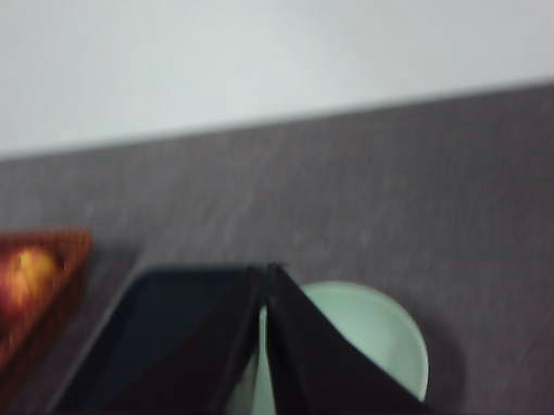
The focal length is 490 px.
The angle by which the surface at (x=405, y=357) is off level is 44 degrees.
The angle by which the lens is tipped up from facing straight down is 54 degrees.
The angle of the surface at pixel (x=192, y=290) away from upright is 89 degrees.
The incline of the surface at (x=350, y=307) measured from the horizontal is 43 degrees.
